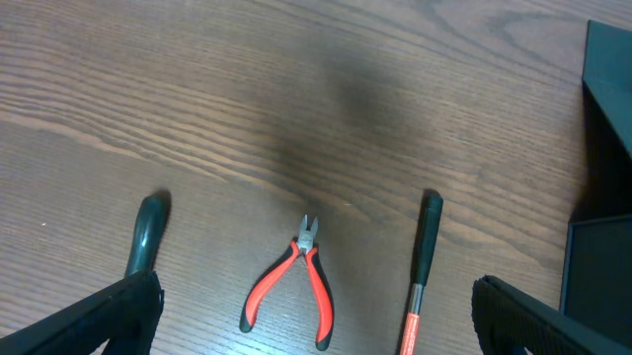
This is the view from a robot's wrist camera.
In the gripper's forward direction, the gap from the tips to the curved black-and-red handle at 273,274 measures 13.5 cm.
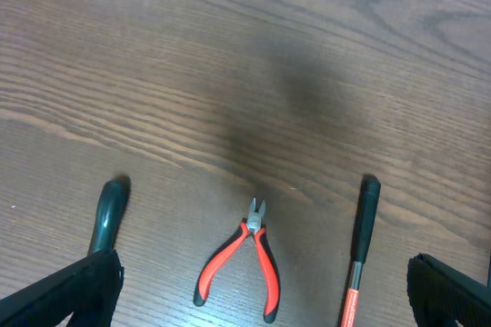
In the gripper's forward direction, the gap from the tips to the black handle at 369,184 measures 18.4 cm.
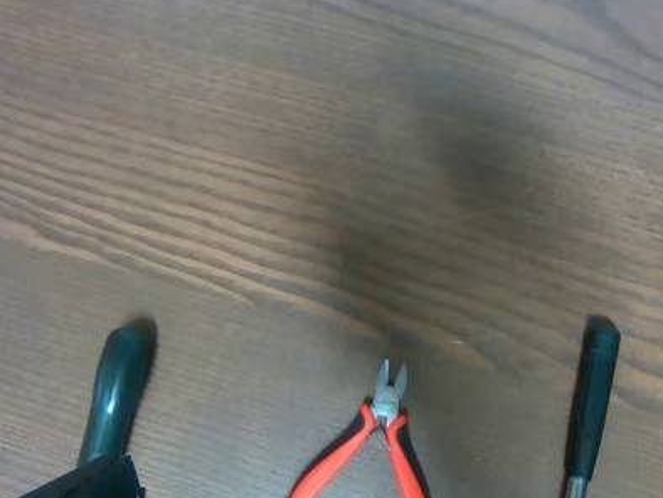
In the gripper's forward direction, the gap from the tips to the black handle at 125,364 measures 15.4 cm.
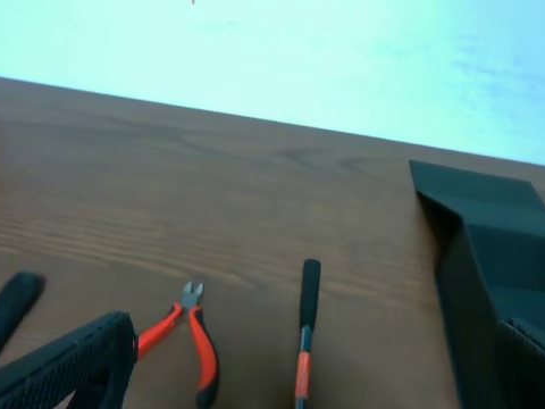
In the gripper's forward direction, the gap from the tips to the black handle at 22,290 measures 16.0 cm.
